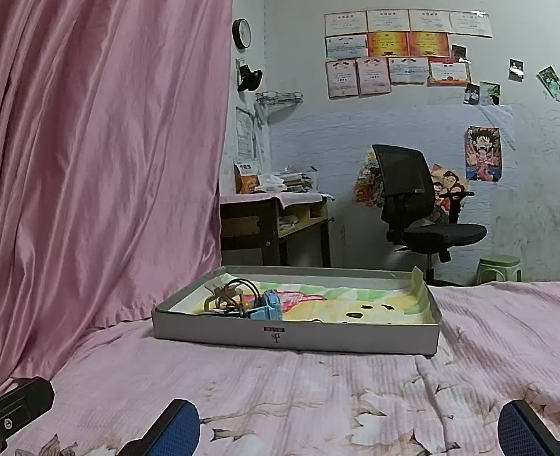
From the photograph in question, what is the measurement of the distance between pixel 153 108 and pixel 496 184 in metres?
2.03

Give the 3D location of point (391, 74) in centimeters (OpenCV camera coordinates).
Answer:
(68.7, -105.8, 215.6)

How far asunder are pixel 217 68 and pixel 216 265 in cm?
81.4

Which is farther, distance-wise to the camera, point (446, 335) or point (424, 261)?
point (424, 261)

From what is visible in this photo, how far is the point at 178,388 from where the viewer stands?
28.0 centimetres

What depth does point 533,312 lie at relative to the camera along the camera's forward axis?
42.3 centimetres

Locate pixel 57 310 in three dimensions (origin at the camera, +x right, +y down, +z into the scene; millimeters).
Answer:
(-513, 151, 680)

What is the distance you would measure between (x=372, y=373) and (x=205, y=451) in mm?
188

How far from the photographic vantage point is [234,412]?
0.789 feet

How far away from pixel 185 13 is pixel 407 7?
67.84 inches

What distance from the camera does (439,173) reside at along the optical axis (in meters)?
2.12

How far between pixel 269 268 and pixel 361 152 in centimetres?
180.0

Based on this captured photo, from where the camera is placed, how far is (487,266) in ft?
6.09

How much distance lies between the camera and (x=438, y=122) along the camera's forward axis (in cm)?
209.4

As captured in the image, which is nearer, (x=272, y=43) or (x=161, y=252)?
(x=161, y=252)

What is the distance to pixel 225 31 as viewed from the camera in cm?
139.8

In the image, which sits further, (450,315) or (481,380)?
(450,315)

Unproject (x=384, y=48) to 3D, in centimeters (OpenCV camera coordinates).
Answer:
(64.0, -126.1, 215.1)

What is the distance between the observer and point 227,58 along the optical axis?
4.570 ft

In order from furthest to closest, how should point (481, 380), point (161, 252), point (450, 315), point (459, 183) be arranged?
point (459, 183), point (161, 252), point (450, 315), point (481, 380)

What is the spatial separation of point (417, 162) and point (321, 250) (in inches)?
33.49

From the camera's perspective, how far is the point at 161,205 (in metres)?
1.10

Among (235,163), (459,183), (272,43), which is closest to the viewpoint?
(235,163)
